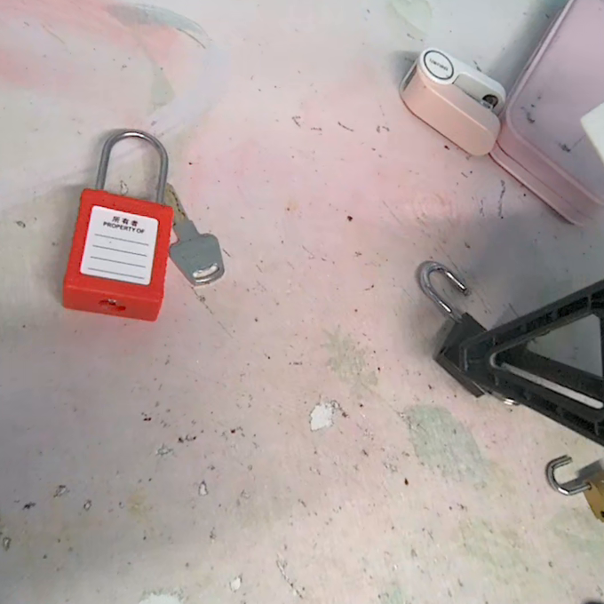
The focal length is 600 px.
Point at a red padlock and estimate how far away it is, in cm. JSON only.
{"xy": [116, 266], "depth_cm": 24.6}
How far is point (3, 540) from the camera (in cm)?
21.2
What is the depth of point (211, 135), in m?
0.316
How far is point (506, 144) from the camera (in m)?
0.375
